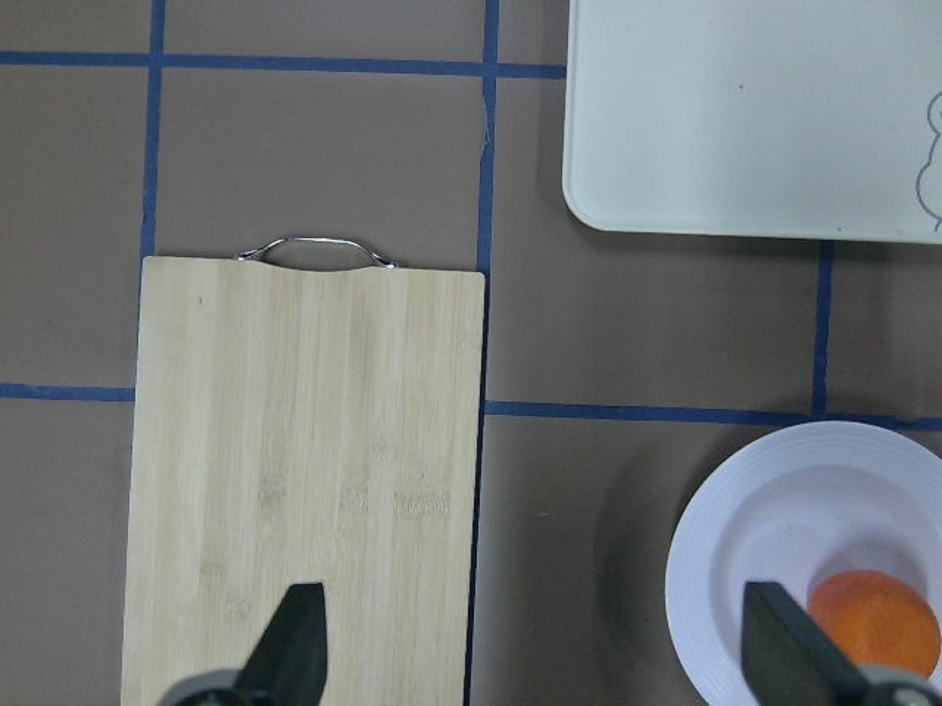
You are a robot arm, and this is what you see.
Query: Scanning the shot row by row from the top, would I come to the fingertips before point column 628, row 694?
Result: yes
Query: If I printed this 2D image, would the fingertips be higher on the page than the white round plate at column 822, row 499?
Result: no
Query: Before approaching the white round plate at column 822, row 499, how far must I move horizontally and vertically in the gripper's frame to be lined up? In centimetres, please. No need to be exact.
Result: 23 cm to the right; 7 cm down
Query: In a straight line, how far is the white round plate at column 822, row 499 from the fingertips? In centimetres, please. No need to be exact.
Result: 39 cm
